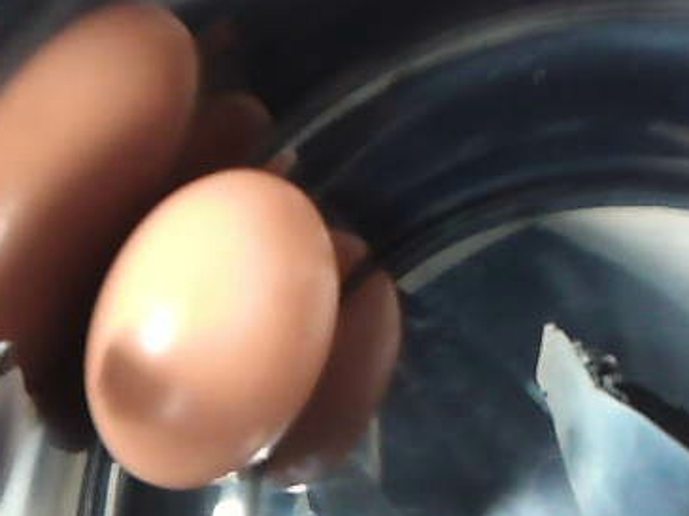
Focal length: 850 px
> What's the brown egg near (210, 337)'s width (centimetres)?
3.8
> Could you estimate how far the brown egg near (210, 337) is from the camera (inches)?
5.1
